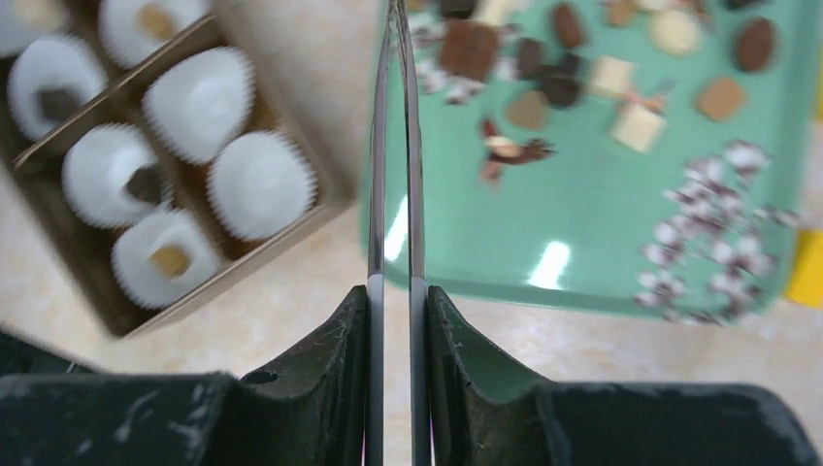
In a per-half count of items, which half's total, right or left, does the brown compartmented tray @ (32, 160) not add to?
=> Right
To protect a centred gripper from the brown compartmented tray @ (32, 160), on which side should a bumper pad go, right or left?
=> Left
Splitting the image down the middle and listing items per half, on which half's list, right or left, does the green tray @ (612, 230) appear?
=> Right
If the image were mirrored left to right before planning, on which side, right or left, would the green tray @ (612, 230) appear?
=> Left
